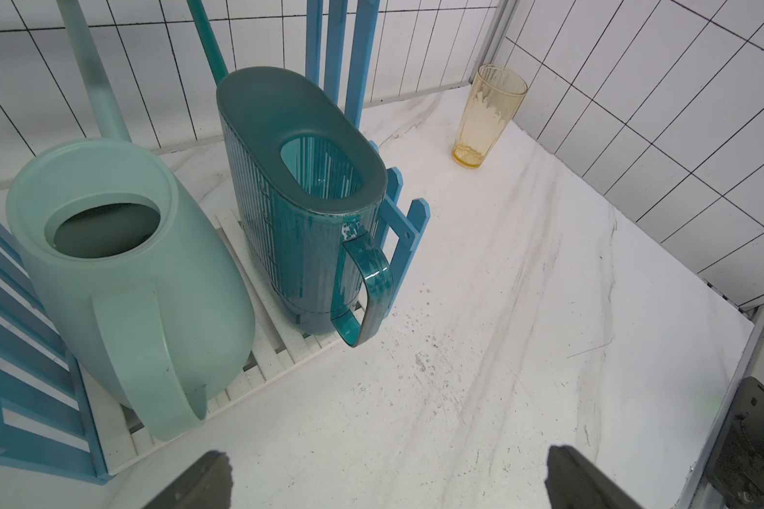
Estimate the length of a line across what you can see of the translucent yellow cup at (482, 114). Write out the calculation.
Real size ≈ 6.8 cm
Opposite edges: (465, 107), (505, 125)
Size in the image = √((505 - 465)² + (125 - 107)²) = 44 px
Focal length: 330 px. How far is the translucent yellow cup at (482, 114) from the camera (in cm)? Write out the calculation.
Depth = focal length · real size / size in the image = 330 · 6.8 / 44 = 51.0 cm
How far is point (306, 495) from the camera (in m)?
0.285
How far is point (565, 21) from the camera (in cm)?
60.1
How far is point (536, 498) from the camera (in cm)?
32.6
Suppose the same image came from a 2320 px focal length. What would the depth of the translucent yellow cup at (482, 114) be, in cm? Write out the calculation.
Depth = focal length · real size / size in the image = 2320 · 6.8 / 44 = 358.5 cm
